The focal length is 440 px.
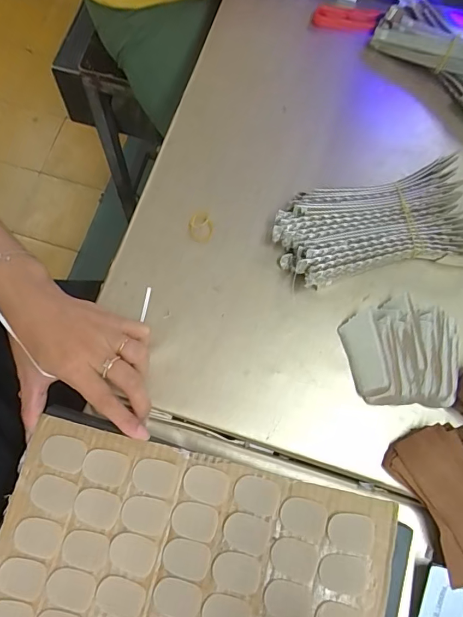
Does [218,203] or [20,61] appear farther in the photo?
[20,61]

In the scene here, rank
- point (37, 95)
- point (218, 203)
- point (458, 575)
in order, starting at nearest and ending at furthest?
point (458, 575) < point (218, 203) < point (37, 95)

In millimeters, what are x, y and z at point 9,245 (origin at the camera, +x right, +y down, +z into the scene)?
(-182, -50, 358)

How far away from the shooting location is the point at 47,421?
33.9 centimetres

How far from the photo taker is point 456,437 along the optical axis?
0.346 m

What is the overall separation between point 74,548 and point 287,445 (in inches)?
7.26

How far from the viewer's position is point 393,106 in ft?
1.560

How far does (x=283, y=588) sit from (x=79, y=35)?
86.1cm

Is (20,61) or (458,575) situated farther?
(20,61)

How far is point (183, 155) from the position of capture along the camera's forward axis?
458mm

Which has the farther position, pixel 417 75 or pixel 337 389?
pixel 417 75

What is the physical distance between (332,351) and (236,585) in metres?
0.203

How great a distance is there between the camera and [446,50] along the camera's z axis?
46.1 centimetres

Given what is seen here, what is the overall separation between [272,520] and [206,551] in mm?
54

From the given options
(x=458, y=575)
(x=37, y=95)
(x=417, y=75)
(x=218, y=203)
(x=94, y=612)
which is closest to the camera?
(x=94, y=612)

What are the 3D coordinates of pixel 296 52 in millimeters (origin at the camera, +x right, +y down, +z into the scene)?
(69, -270, 498)

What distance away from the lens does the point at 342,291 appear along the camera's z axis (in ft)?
1.339

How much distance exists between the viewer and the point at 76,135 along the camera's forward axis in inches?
51.37

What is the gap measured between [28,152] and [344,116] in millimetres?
1210

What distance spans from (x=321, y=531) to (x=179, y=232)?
11.31 inches

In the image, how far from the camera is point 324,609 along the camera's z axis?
0.302 metres

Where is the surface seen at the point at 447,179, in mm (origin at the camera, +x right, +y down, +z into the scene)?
(196, -115, 421)

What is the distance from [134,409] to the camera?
1.108 feet
